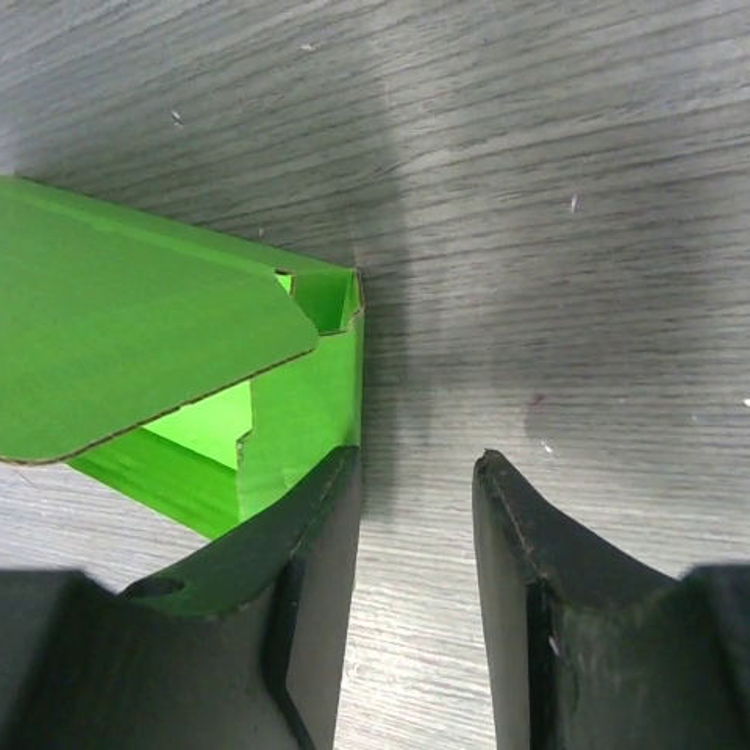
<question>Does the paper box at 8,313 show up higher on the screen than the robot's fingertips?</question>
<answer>Yes.</answer>
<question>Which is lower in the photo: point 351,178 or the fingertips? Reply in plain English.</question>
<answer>The fingertips are lower in the photo.</answer>
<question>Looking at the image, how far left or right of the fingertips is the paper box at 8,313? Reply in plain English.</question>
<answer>With respect to the gripper tips, the lateral displacement of the paper box at 8,313 is 0.060 m to the left.</answer>
